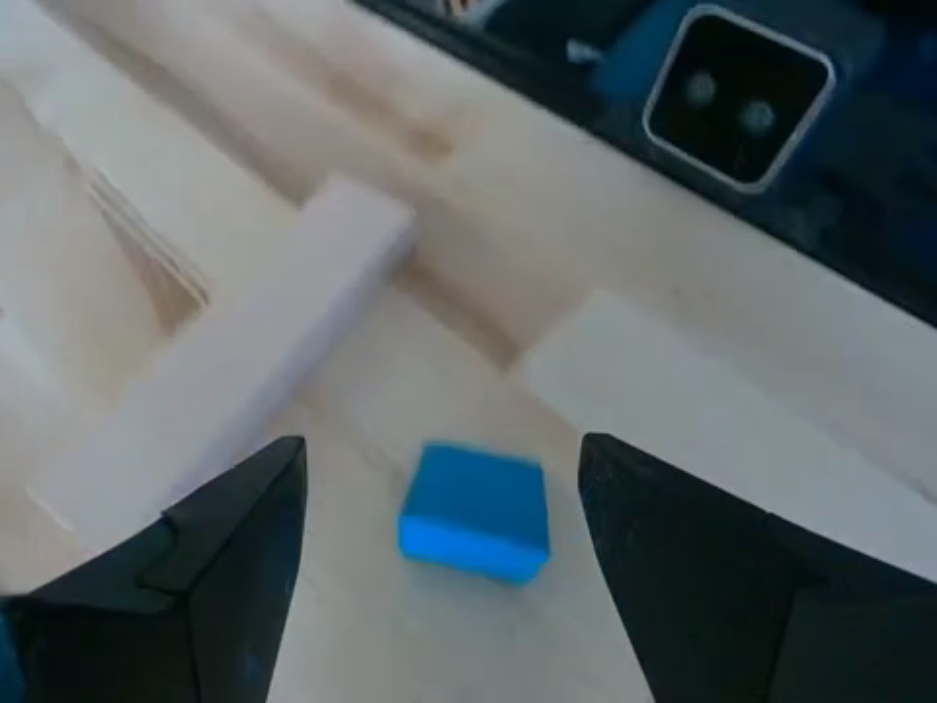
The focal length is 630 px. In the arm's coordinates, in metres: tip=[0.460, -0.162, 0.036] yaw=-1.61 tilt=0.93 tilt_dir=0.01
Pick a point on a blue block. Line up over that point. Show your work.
Blue block: at (475, 506)
Going straight down, the gripper lands at: (452, 515)
Error right in the image ~ 0.005 m
Error up in the image ~ 0.003 m
Image right, in the arm's axes = (cos(yaw), sin(yaw)) = (cos(-1.61), sin(-1.61)) = (-0.039, -0.999)
Image up, in the arm's axes = (-sin(yaw), cos(yaw)) = (0.999, -0.039)
Move = error right * image right + error up * image up = 0.005 * (-0.039, -0.999) + 0.003 * (0.999, -0.039) = (0.003, -0.005) m
Target = tip + move = (0.460, -0.162) + (0.003, -0.005) = (0.463, -0.167) m
Distance to move = sqrt(0.003**2 + (-0.005)**2) = 0.006 m
Lined up before moving (within 0.02 m)? 0.006 < 0.02, so yes
